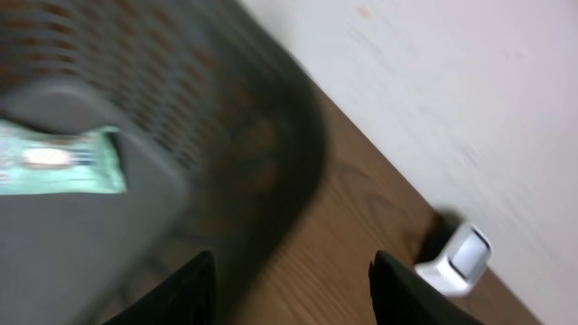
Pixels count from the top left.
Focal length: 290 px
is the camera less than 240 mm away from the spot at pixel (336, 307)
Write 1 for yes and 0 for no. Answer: 0
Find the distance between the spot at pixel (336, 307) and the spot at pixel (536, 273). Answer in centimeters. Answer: They're about 45 cm apart.
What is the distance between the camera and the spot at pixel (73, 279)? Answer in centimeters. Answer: I'd say 30 cm.
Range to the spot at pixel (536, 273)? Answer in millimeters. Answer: It's 595 mm away.
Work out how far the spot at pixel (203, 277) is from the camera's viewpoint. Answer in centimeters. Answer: Maybe 8 cm.
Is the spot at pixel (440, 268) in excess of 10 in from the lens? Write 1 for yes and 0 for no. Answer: 1
